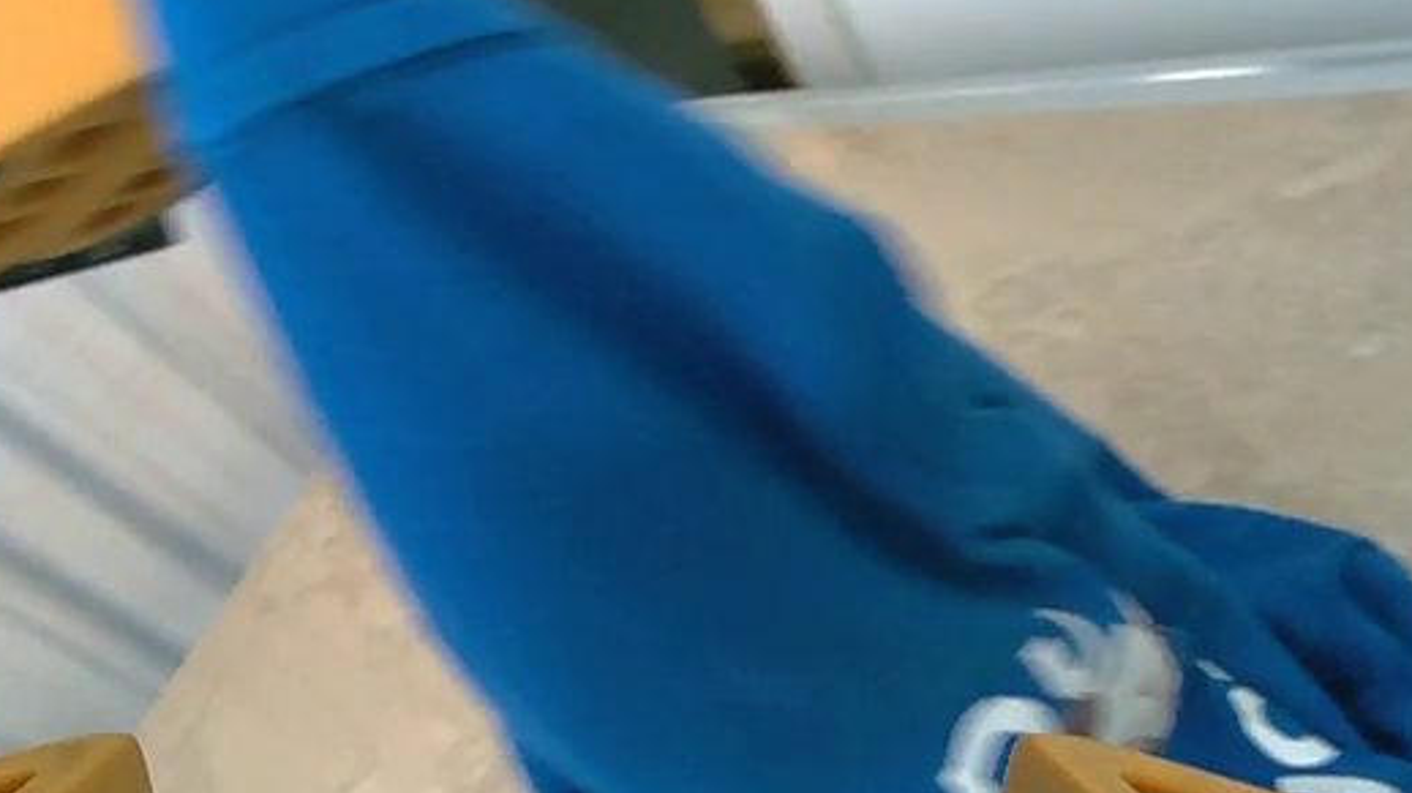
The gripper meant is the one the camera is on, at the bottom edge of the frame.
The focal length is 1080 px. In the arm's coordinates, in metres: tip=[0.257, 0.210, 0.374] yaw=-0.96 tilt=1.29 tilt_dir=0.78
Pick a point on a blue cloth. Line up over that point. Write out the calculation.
Blue cloth: at (576, 412)
Where the gripper would land: below the picture
Gap right in the picture: about -0.003 m
Gap up in the picture: about 0.050 m
Picture right, in the arm's axes = (cos(yaw), sin(yaw)) = (cos(-0.96), sin(-0.96)) = (0.574, -0.819)
Picture up, in the arm's axes = (-sin(yaw), cos(yaw)) = (0.819, 0.574)
Move = gap right * picture right + gap up * picture up = -0.003 * (0.574, -0.819) + 0.050 * (0.819, 0.574) = (0.039, 0.031) m
Target = tip + move = (0.257, 0.210) + (0.039, 0.031) = (0.296, 0.241) m
Distance to move = sqrt(0.039^2 + 0.031^2) = 0.050 m
Lined up before moving (within 0.02 m)? 0.050 >= 0.02, so no
